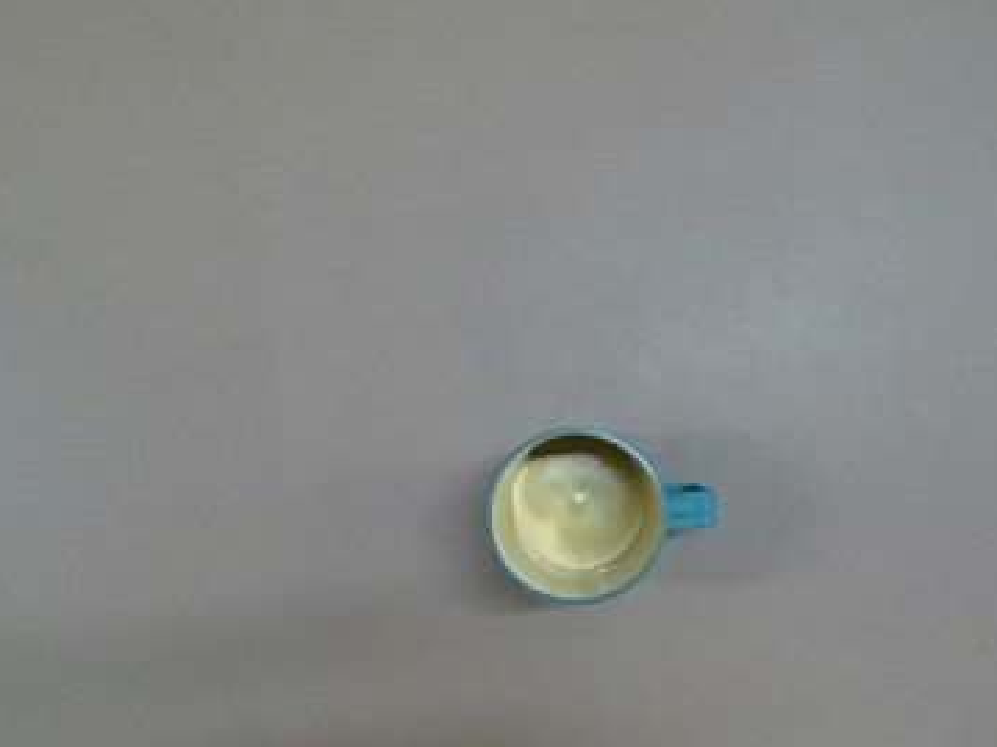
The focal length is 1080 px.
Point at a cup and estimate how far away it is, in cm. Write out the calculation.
Position in the image: (584, 515)
Edges: (536, 437), (644, 575)
Span in pixels = sqrt((644 - 536)^2 + (575 - 437)^2) = 175 px
Physical span ≈ 9.3 cm
Distance from the camera = focal length * physical span / span in pixels = 1080 * 9.3 / 175 = 57.4 cm
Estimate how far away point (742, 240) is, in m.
0.576
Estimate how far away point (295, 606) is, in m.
0.588
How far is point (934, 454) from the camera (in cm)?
58.6
